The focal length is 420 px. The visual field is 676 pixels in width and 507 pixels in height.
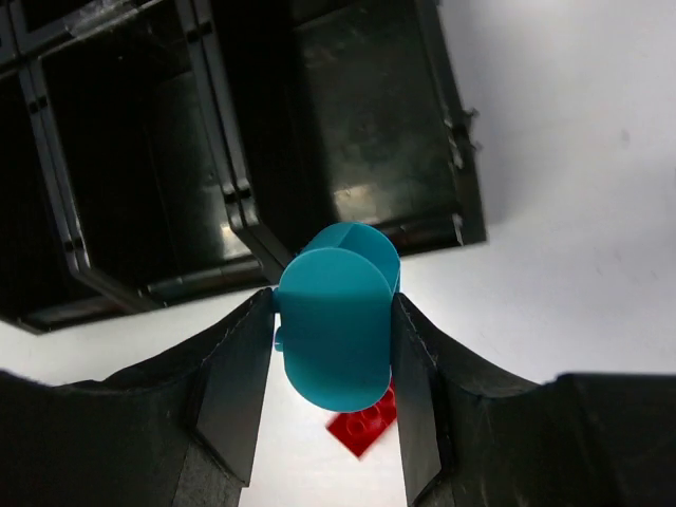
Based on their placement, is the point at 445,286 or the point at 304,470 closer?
the point at 445,286

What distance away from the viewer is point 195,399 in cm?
7.2

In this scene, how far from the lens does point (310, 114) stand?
286mm

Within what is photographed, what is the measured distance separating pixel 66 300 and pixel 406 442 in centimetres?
35.5

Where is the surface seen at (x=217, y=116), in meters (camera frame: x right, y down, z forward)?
(-0.069, -0.072, 0.220)

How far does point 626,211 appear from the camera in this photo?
0.239 m

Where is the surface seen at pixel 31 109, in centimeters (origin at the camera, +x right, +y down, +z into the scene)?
(-19.6, -8.8, 25.4)

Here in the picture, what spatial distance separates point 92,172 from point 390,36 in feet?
0.698

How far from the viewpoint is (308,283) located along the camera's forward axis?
14.0 centimetres

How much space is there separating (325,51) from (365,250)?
181 mm

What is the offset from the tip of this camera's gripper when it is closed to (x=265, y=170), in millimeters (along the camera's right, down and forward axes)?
(-41, -64, 88)

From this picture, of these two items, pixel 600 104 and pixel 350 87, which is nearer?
pixel 600 104

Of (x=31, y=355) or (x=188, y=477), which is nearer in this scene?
(x=188, y=477)

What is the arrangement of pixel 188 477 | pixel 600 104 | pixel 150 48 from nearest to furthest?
pixel 188 477 < pixel 600 104 < pixel 150 48

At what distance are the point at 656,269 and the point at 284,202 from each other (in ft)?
0.725

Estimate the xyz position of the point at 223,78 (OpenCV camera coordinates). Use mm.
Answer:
(-65, -91, 217)

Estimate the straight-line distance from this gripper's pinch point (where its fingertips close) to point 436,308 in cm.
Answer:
14.4

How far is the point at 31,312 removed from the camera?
324 mm

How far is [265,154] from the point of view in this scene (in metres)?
0.241

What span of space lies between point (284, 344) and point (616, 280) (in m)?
0.207

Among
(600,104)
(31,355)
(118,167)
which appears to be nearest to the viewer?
(600,104)

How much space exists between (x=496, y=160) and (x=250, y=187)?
0.493ft

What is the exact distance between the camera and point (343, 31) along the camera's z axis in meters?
0.274

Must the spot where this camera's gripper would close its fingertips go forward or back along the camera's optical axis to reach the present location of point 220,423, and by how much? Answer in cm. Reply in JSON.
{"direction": "back", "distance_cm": 6.3}

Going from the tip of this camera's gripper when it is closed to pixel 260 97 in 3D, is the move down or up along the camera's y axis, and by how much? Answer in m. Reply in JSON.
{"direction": "up", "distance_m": 0.110}

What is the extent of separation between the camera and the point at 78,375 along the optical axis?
37.4 centimetres

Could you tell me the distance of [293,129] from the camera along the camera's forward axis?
285mm
